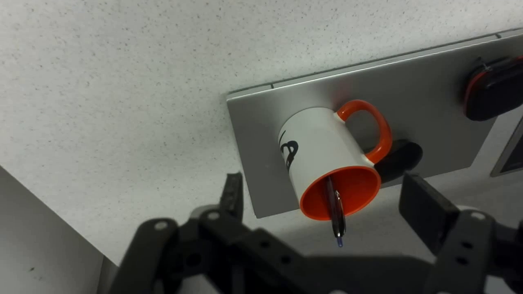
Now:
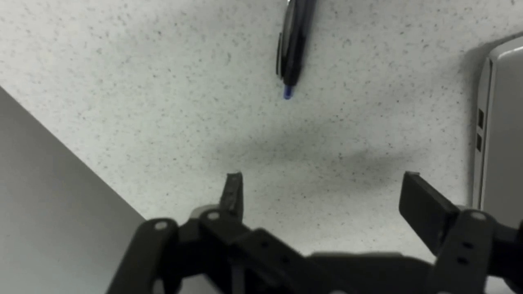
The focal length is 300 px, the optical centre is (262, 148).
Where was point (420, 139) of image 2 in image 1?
[209, 136]
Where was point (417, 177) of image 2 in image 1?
on the gripper
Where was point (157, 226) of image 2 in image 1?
on the gripper
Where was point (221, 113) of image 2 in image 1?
[83, 113]
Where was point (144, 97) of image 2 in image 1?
[25, 100]
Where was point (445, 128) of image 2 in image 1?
[221, 130]
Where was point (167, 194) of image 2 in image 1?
[41, 166]
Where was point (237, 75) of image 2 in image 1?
[93, 92]
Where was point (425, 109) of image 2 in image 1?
[208, 120]
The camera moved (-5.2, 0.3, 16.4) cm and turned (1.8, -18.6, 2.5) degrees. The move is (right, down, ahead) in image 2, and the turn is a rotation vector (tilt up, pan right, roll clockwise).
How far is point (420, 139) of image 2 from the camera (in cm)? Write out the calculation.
Match in image 1: (209, 136)
Lens distortion: small
Without the rotation = (209, 136) rotated by (-1.8, 18.6, -2.5) degrees = (307, 146)
Shift in x = 307 - 420 = -113 px
Pixels from centre = 307 - 262 = 45 px
Depth = (focal length · move right - pixels from centre · move ahead) / shift = (300 · (-5.2) - 45 · 16.4) / (-113) = (-1560 - 738) / (-113) = -2298 / (-113) = 20.3 cm
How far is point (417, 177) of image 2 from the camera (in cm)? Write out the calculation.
Match in image 1: it moves with the camera, so can't triangulate
Depth by eye ≈ 14.9 cm
